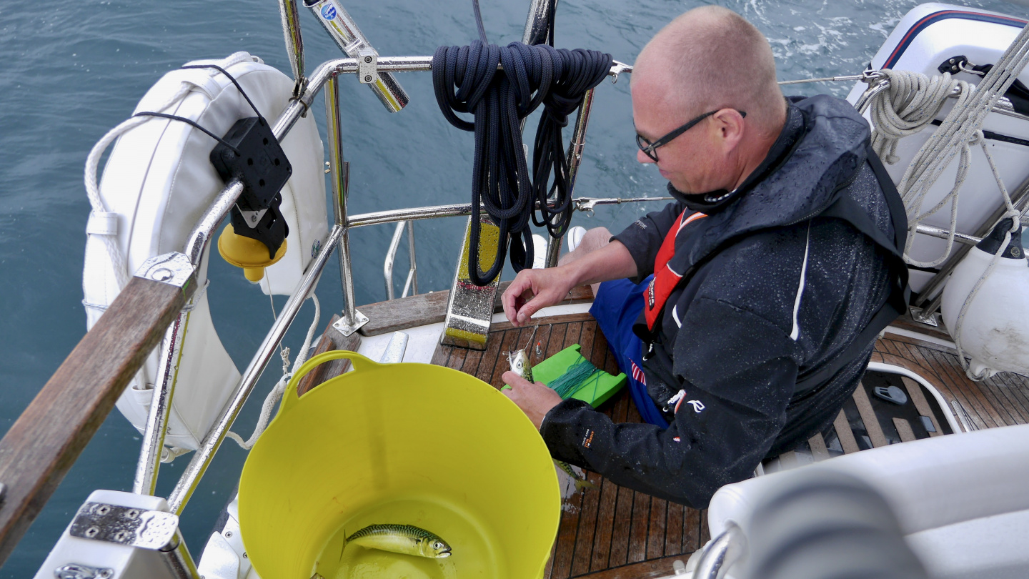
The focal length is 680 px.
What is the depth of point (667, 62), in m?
0.994
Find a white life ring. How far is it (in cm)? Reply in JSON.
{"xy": [175, 204], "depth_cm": 93.9}
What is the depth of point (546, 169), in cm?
140.5
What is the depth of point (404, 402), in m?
1.169
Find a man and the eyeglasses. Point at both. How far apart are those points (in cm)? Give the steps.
Man: pixel (725, 270), depth ≈ 96.0 cm
Eyeglasses: pixel (671, 136), depth ≈ 102.9 cm
Offset across the image ≈ 21.4 cm
Depth offset = 102.9 - 96.0 = 6.9 cm
Distance = √(offset across the image² + depth offset²) = √(21.4² + 6.9²) = 22.5 cm
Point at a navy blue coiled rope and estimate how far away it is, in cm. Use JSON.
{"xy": [504, 135], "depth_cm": 124.7}
